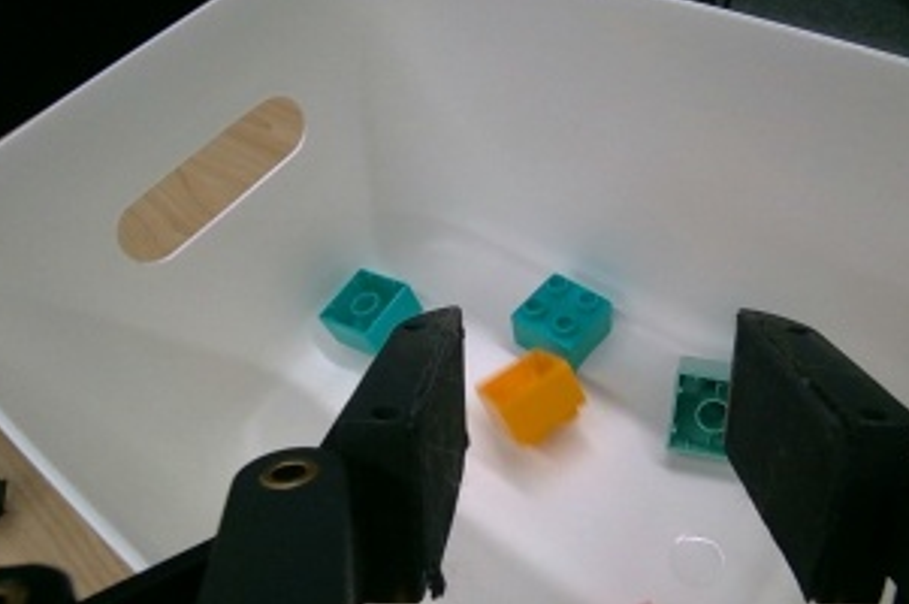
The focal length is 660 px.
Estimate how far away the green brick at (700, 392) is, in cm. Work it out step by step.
Actual span: about 3.7 cm
Endpoints: (695, 455), (703, 359)
Apparent span = sqrt((703 - 695)^2 + (455 - 359)^2) = 96 px
Depth = focal length * actual span / apparent span = 660 * 3.7 / 96 = 25.4 cm
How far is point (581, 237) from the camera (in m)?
0.283
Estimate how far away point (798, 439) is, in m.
0.082
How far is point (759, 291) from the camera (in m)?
0.241
